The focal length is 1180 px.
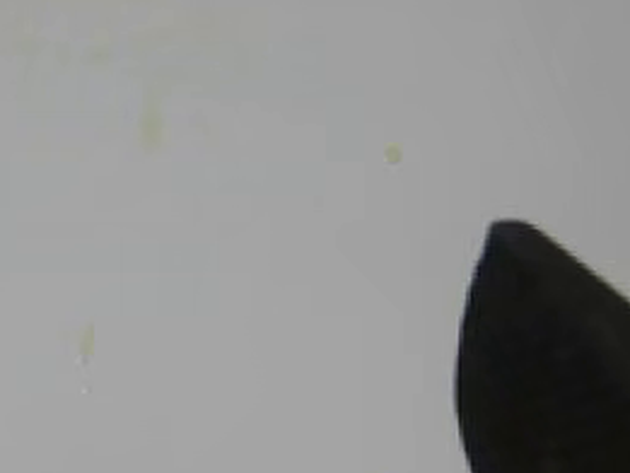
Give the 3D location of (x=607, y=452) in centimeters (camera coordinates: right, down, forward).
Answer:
(2.2, 1.6, 9.6)

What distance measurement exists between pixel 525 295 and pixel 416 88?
307 mm

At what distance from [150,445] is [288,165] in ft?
0.338

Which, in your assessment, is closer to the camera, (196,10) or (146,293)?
(146,293)

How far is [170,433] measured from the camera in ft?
1.067

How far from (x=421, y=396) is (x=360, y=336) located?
0.077 ft

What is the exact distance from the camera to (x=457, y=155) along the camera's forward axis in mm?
400

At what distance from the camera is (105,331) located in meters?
0.334

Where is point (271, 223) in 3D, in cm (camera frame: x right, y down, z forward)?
(-1.3, -0.4, 36.7)

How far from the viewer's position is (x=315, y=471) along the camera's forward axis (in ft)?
1.085

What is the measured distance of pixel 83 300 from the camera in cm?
33.8

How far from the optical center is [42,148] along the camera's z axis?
36.0 cm

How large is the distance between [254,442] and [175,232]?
67mm

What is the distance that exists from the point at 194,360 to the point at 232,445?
0.026m

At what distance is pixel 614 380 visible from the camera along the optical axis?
95mm

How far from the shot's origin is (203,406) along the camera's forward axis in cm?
33.1

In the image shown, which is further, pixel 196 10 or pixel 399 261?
pixel 196 10

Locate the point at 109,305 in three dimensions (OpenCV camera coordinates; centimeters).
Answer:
(-5.8, 2.0, 33.9)

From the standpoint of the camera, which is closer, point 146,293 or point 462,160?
point 146,293

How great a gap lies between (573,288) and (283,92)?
0.959 ft

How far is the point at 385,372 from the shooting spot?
0.351 metres
